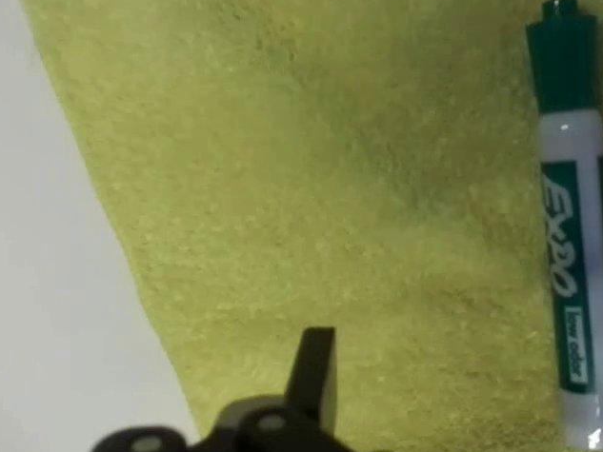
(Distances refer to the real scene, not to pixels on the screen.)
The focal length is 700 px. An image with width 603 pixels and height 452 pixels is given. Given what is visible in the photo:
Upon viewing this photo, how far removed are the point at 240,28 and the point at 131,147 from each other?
0.06 meters

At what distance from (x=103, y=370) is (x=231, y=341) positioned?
0.185 ft

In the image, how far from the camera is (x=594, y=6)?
0.18 metres

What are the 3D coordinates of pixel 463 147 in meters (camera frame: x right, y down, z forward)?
(0.047, -0.023, 0.200)

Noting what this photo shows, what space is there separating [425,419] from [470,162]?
0.09 metres

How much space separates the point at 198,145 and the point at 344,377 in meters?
0.09

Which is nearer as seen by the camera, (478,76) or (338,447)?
(338,447)

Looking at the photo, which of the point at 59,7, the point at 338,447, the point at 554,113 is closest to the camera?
the point at 338,447

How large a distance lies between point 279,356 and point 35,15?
13.7 cm

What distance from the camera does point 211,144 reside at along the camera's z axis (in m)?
0.23

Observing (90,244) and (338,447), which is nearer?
(338,447)

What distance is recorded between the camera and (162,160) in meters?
0.24

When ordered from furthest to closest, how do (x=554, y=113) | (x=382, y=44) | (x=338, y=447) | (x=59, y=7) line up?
(x=59, y=7) > (x=382, y=44) > (x=554, y=113) > (x=338, y=447)

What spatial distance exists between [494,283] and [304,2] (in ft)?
0.33

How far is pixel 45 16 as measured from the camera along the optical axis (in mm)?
244

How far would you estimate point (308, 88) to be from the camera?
21.4 cm

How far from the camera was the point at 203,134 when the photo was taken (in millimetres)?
230

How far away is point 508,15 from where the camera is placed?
18.8 centimetres

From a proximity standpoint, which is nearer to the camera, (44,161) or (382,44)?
(382,44)

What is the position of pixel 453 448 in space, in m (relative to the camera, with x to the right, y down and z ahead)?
(0.049, 0.072, 0.219)

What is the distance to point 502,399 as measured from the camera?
0.21 metres

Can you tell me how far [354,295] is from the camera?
222 mm

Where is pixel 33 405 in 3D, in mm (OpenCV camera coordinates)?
(-103, 70, 284)
